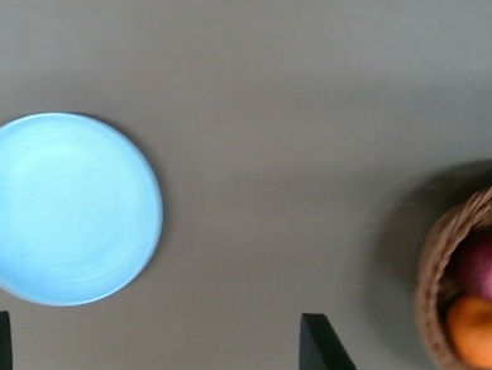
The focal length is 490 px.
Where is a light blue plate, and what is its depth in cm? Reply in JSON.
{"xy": [60, 204], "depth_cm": 50.2}
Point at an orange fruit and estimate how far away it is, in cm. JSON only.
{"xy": [490, 333], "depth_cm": 46.0}
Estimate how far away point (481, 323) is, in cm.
46.6
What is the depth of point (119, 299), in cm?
53.1
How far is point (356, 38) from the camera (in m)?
0.477
